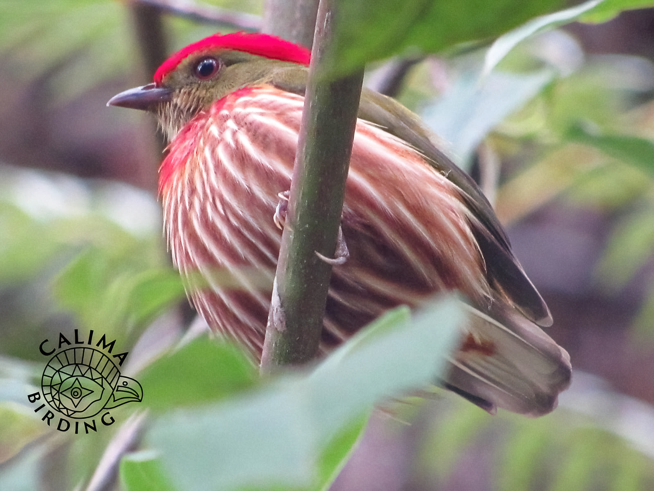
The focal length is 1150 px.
Operator: Estimate depth: the green leaf @ (480,107). Reply in plain English.
Robot: The camera is 0.232 m from the green leaf @ (480,107).
